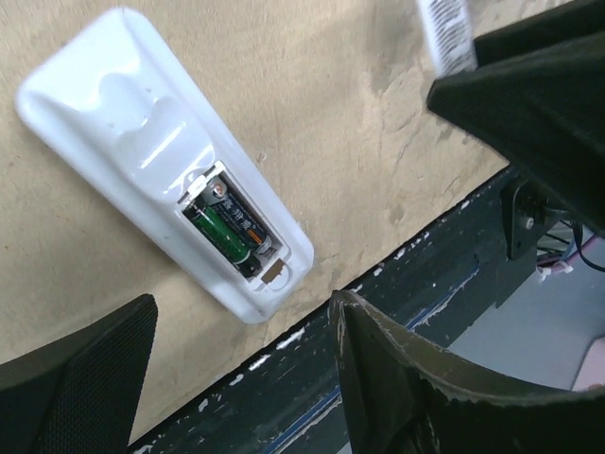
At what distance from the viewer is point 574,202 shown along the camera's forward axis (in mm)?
141

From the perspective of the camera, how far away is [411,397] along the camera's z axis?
85mm

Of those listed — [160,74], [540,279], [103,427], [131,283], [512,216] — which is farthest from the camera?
[540,279]

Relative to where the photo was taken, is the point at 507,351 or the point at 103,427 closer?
the point at 103,427

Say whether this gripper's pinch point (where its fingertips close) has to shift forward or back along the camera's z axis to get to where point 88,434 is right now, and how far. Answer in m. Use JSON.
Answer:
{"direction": "back", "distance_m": 0.058}

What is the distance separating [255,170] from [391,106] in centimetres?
10.2

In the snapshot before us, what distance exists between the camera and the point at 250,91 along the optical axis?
167 millimetres

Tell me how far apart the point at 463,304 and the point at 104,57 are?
0.998 ft

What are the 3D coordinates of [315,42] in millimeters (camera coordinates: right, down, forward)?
(5, -82, 180)

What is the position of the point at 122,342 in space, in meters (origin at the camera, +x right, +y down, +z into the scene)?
(-0.051, 0.033, 0.110)

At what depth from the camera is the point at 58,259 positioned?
0.451 feet

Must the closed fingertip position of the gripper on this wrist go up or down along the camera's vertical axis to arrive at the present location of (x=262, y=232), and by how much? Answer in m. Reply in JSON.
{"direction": "up", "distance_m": 0.023}

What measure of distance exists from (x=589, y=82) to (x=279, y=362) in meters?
0.180

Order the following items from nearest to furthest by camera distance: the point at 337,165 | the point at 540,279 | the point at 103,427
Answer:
the point at 103,427, the point at 337,165, the point at 540,279

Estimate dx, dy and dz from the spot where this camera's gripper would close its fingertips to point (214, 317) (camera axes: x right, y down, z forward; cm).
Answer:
(-2.2, 1.7, 4.2)

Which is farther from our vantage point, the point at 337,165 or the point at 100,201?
the point at 337,165

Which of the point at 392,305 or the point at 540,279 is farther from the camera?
the point at 540,279

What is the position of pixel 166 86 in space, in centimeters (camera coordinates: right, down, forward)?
(-4.3, -4.5, 12.6)

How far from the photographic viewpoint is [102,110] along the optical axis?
115 millimetres

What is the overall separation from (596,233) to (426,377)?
0.098 metres

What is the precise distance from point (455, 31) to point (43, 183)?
0.159 meters

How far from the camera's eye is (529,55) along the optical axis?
13.2 cm

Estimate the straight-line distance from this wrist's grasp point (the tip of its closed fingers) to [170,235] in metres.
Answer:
0.036

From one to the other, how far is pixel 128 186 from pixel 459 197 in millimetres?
235

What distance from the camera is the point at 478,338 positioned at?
0.367m

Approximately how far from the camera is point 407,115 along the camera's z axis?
23.4cm

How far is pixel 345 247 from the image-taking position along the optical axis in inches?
9.18
